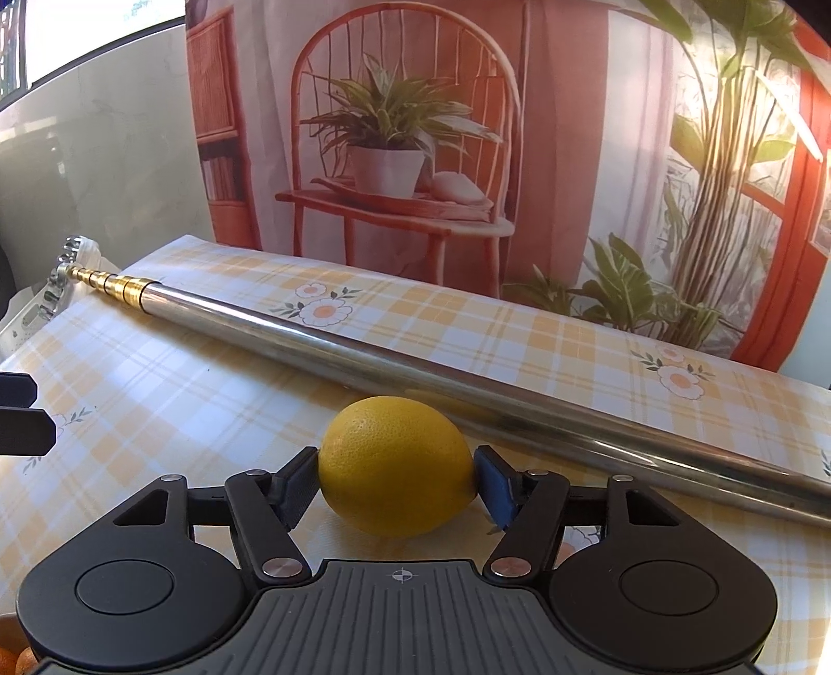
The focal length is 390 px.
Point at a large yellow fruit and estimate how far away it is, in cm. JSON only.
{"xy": [393, 465], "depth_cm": 11.4}
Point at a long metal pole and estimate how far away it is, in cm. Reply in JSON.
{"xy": [503, 413], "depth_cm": 18.0}
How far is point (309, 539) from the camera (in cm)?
15.3
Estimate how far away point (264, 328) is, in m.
0.234
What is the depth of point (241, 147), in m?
0.692
